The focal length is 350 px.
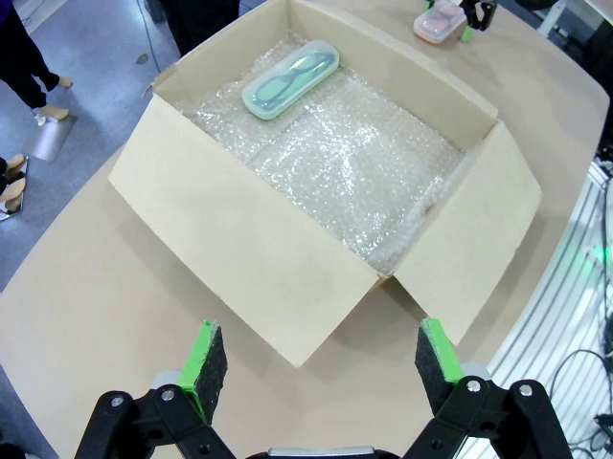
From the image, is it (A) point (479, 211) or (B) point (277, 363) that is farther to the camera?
(B) point (277, 363)

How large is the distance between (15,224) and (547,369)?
2.22 metres

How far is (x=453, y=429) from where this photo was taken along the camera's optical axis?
0.256 ft

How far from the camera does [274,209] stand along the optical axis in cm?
33.7

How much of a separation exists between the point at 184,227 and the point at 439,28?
0.54m

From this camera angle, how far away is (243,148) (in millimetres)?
452

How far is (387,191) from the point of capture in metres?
0.44

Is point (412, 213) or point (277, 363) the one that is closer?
point (277, 363)

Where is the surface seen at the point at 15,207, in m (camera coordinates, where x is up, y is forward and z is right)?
(0.143, 1.380, -1.549)

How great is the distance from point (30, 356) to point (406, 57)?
68.2 centimetres

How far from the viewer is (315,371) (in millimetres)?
385

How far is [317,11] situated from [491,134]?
295 millimetres

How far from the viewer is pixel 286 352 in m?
0.34

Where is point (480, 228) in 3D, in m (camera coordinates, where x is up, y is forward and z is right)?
(0.007, 0.346, 0.189)

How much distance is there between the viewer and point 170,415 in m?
0.09

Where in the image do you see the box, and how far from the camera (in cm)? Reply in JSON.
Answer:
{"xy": [250, 240], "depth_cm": 34.4}

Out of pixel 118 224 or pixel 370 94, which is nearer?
pixel 118 224

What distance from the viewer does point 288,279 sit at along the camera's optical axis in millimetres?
334
